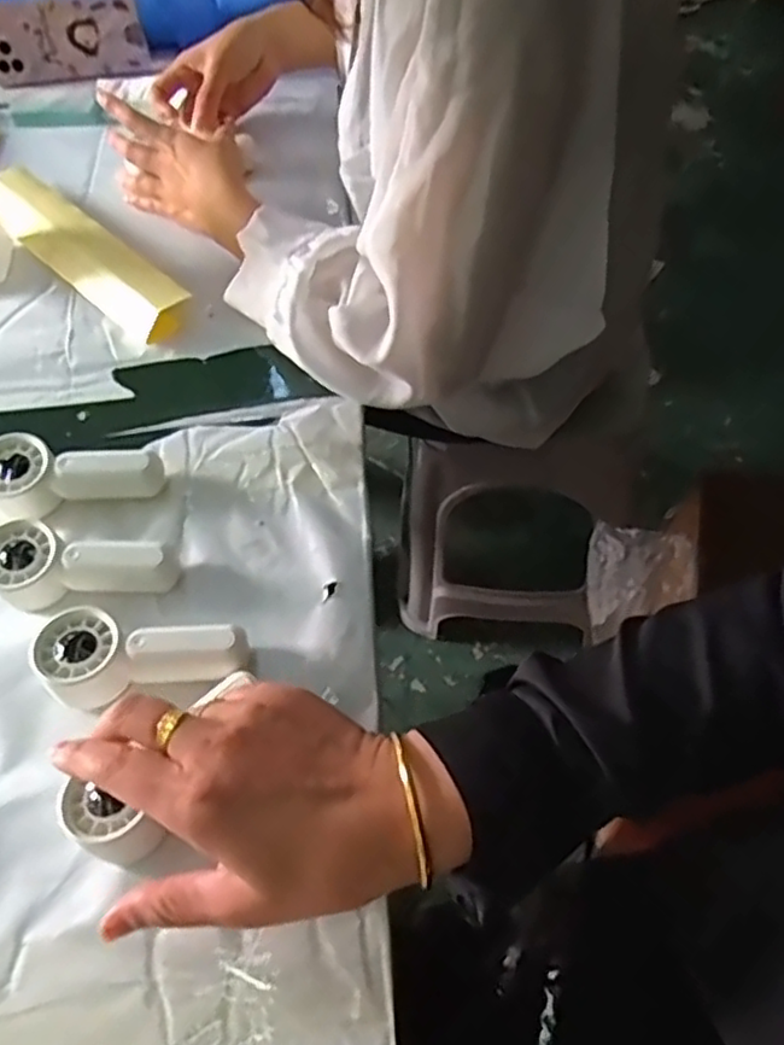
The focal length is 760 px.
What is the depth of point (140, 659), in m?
0.40
